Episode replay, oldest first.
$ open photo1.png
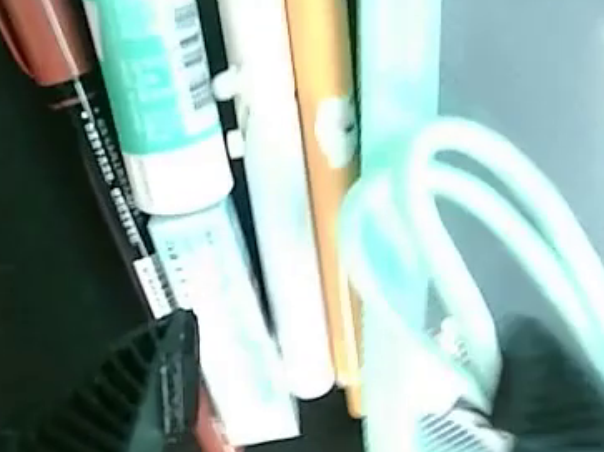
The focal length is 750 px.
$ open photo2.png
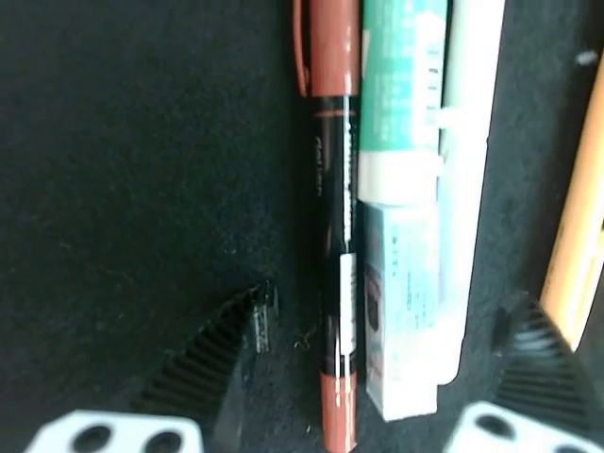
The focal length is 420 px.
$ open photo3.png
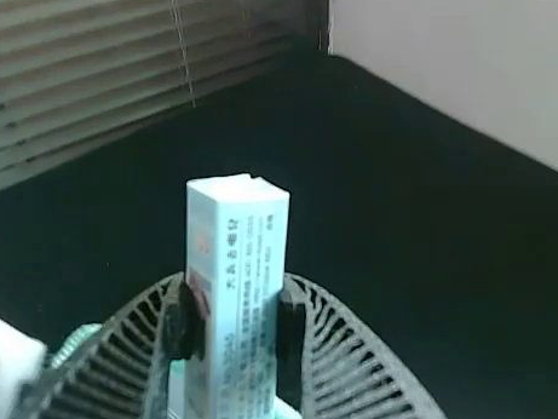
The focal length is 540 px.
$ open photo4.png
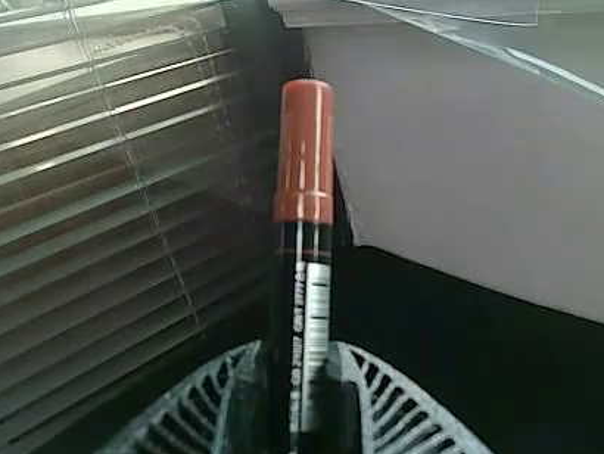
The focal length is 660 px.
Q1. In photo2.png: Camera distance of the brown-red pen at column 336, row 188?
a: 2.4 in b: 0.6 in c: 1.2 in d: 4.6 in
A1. d

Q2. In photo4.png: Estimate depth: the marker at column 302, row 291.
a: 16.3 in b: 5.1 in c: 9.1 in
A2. b

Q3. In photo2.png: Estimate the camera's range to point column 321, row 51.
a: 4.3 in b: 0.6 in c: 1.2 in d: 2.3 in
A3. a

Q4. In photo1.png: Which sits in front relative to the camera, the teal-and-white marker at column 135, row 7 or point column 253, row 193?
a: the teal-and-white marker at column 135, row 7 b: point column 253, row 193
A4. a

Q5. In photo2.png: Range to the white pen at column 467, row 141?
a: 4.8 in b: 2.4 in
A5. a

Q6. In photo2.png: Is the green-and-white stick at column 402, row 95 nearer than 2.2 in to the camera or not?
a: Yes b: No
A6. b

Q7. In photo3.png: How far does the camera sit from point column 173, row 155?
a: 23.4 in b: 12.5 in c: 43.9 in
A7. a

